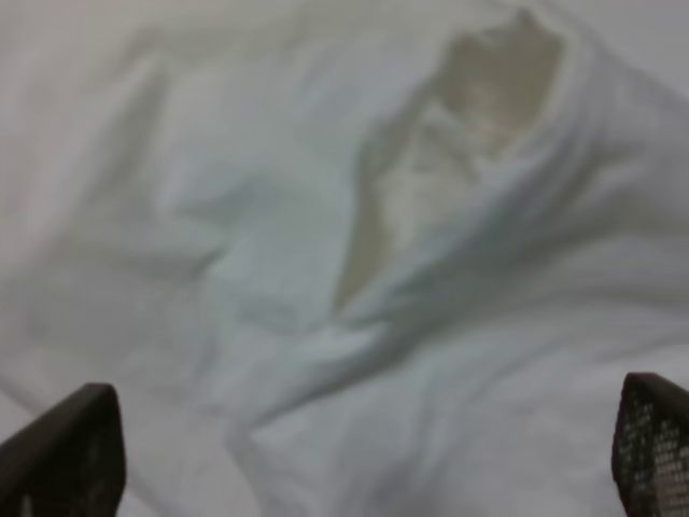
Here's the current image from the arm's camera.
1. What is the distance between the camera and pixel x=328, y=369?
A) 223 mm B) 386 mm
A
2. Estimate the distance between the camera and pixel x=417, y=84.
A) 309 mm B) 220 mm C) 156 mm D) 435 mm
B
3. How far is pixel x=600, y=263 from me, looking through this camera?
A) 109 mm B) 56 mm C) 211 mm D) 29 mm
C
4. Checking: how far is pixel x=159, y=166 from my camera right now?
A) 729 mm B) 413 mm C) 234 mm D) 132 mm
C
5. Compute the depth of pixel x=338, y=347 in camera coordinates.
A) 28 mm B) 56 mm C) 223 mm D) 112 mm
C
6. How far apart, point to point, are pixel x=417, y=84 and pixel x=338, y=347?
A) 93 mm B) 48 mm C) 25 mm
A
7. How far into the scene is pixel x=486, y=33, counting from the camera?
A) 218 mm B) 51 mm C) 105 mm
A
8. Report the depth value at pixel x=210, y=86.
A) 383 mm B) 139 mm C) 231 mm D) 636 mm
C
